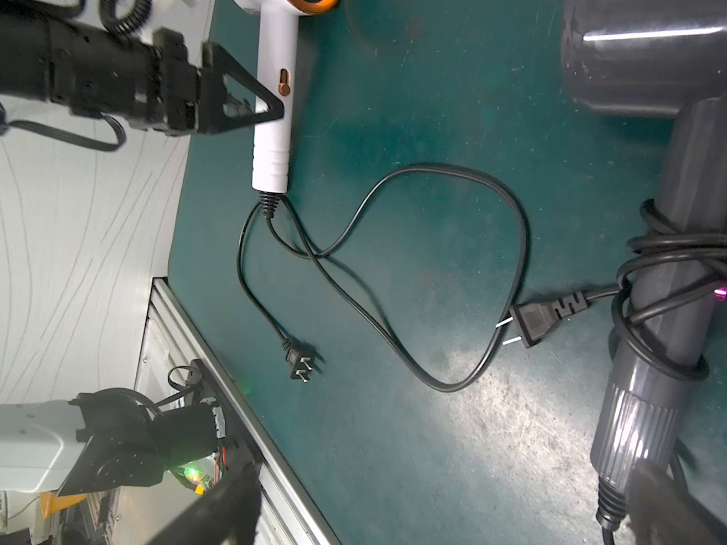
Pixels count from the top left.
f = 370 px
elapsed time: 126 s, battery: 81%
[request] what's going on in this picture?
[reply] a white hair dryer and a dark grey one are lying on a green surface with their black cords and plugs, and a black robot gripper is reaching in next to the white one.
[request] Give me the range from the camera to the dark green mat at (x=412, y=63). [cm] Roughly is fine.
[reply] 31
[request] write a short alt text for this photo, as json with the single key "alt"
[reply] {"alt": "two hair dryers with black cords on a green work surface, with robot arms at the left"}
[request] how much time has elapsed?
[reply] 126 s have elapsed.
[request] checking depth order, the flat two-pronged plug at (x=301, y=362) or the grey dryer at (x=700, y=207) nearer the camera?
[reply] grey dryer
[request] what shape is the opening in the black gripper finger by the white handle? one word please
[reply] triangular
